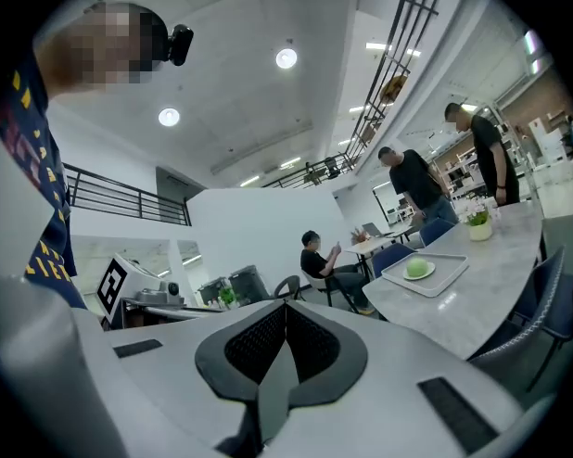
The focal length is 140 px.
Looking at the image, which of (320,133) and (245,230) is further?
(320,133)

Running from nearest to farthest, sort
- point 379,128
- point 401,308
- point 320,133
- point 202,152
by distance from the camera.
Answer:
point 401,308 → point 379,128 → point 202,152 → point 320,133

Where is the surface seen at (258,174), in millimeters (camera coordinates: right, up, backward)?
(-1566, 3024, -7420)

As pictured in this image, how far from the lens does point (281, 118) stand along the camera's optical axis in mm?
4720

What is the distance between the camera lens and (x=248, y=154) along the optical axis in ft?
19.052

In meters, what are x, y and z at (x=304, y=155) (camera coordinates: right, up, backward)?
(0.993, 4.047, -7.145)

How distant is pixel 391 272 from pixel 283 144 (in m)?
6.786

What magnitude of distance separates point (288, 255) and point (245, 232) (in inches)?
48.79

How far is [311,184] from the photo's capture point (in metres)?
5.330

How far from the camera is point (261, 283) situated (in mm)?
2860

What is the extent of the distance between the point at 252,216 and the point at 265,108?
4066 mm

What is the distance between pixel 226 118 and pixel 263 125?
1.481m

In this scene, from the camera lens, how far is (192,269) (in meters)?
4.857

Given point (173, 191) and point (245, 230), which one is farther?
point (173, 191)

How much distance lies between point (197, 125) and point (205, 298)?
533.0cm

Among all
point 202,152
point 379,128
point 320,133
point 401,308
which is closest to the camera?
point 401,308

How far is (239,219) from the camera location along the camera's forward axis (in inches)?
138.03

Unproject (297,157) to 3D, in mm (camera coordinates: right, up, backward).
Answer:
(583, 3914, -7131)

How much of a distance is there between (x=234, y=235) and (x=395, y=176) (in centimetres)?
347.3

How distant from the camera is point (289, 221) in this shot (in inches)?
134.41

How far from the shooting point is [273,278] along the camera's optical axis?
10.551 ft

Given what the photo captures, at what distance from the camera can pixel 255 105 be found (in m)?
3.851

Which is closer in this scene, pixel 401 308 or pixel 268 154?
pixel 401 308
